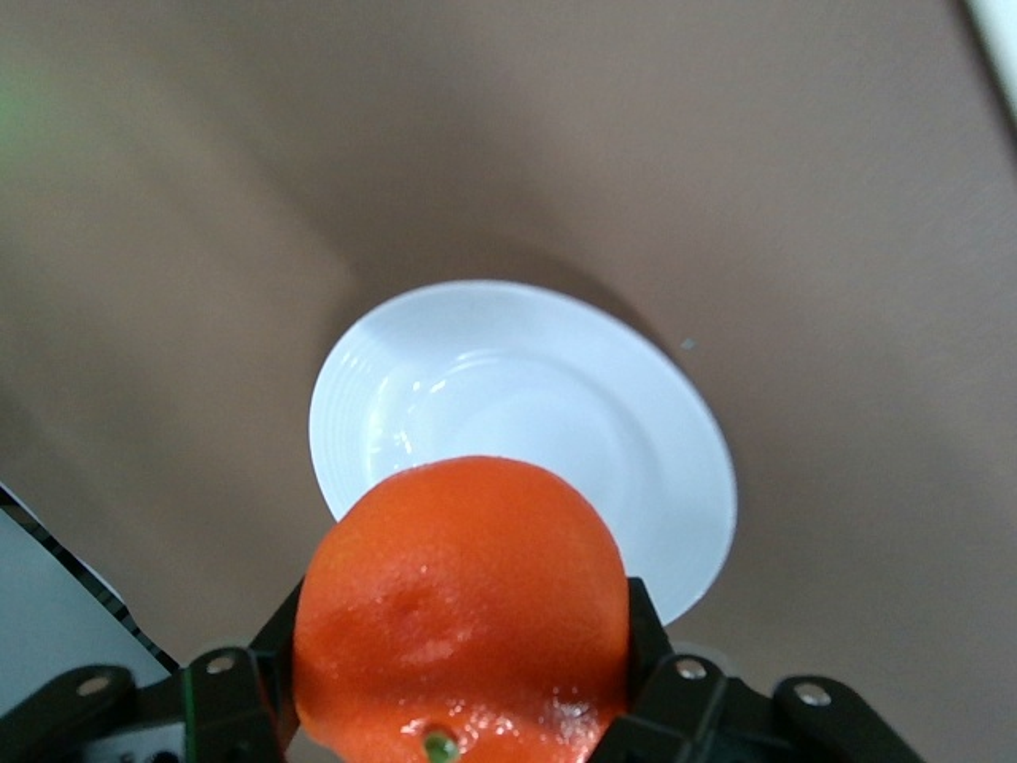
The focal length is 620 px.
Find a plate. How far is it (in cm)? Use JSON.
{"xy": [506, 369], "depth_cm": 29.7}
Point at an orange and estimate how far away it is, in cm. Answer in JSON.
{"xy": [461, 635], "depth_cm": 11.2}
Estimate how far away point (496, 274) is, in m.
0.29
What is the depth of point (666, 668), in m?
0.11
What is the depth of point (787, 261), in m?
0.25
